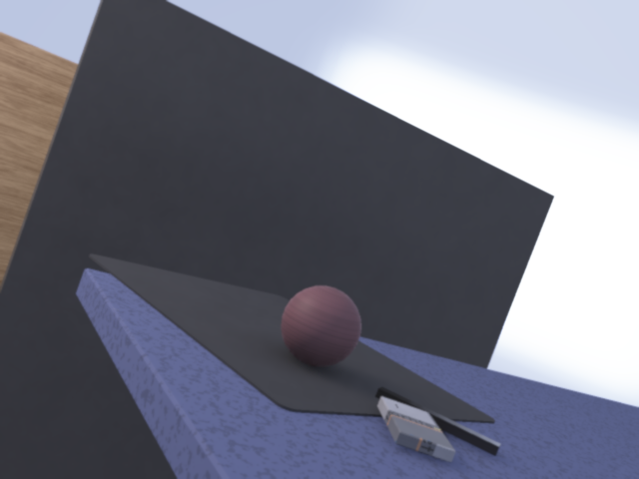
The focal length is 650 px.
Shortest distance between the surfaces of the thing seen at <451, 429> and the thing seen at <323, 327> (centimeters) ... 4
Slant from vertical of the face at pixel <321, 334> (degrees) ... 1
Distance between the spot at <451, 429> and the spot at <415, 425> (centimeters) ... 6
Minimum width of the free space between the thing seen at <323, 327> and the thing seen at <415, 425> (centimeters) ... 5
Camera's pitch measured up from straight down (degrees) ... 87
